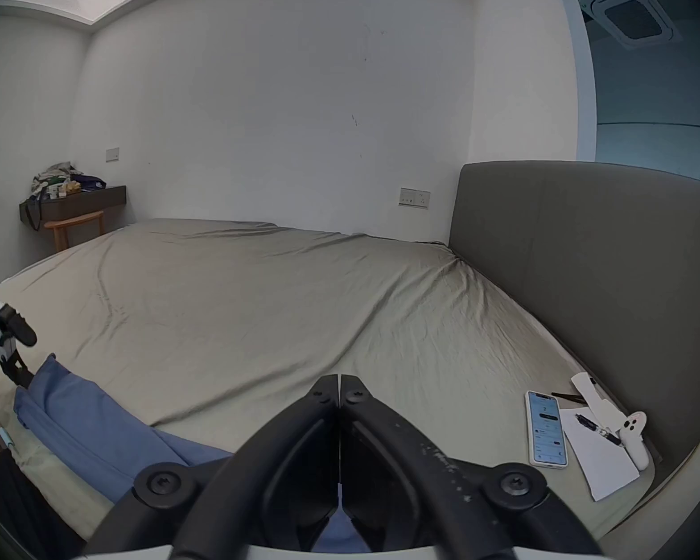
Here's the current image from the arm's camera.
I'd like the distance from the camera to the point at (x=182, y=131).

117.9cm

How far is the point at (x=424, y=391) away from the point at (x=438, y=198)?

123.5cm

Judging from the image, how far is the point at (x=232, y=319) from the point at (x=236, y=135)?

122.2cm

